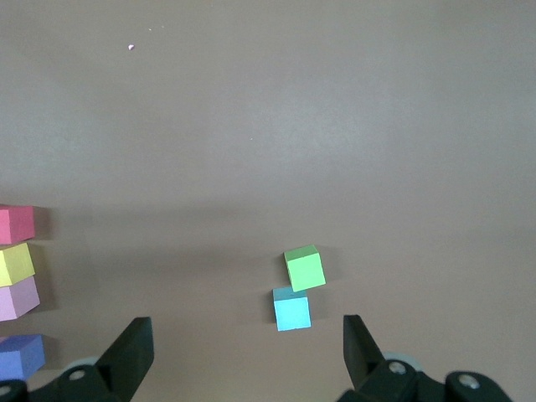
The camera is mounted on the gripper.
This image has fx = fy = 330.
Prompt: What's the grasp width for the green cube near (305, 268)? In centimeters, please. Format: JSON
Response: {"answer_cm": 6.1}

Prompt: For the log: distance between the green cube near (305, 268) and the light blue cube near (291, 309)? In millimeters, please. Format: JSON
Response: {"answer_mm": 82}

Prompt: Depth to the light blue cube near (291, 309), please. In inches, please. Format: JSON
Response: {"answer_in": 23.1}

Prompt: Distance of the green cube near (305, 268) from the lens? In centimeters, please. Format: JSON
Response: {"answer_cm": 57.3}

